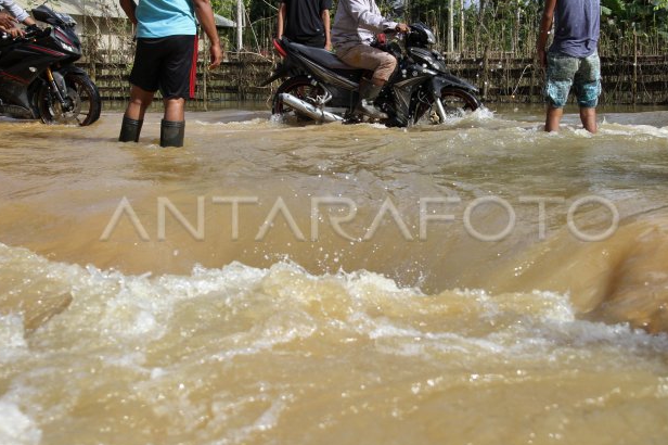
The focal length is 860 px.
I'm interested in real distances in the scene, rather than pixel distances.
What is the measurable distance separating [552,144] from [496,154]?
0.62 metres

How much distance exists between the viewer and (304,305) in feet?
9.49

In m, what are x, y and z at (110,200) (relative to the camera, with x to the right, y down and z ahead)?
(-1.06, -0.11, 4.10)

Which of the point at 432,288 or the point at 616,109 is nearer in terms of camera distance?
the point at 432,288

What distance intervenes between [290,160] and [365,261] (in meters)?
1.94

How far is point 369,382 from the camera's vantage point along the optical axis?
2.28 meters

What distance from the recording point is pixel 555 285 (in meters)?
3.07

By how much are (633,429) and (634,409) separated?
0.09m

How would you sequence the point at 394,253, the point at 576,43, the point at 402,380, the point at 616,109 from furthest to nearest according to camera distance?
1. the point at 616,109
2. the point at 576,43
3. the point at 394,253
4. the point at 402,380

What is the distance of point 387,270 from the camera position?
3.45 m

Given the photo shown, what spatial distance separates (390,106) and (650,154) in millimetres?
2762

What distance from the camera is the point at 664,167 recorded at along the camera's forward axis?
4864 mm

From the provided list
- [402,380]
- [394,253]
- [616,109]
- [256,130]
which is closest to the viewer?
[402,380]

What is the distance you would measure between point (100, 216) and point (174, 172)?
1.10m

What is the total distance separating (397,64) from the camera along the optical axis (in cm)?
755

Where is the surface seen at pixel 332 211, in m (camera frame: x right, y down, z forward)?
(-0.01, -0.05, 3.97)

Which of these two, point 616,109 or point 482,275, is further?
point 616,109

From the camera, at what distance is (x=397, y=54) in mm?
7566

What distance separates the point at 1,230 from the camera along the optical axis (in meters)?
3.89

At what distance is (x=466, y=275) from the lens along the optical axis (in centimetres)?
329

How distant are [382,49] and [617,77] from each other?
5.52 m

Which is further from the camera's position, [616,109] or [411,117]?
[616,109]

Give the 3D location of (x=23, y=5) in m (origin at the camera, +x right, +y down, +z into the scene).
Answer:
(-8.75, -6.10, 24.46)
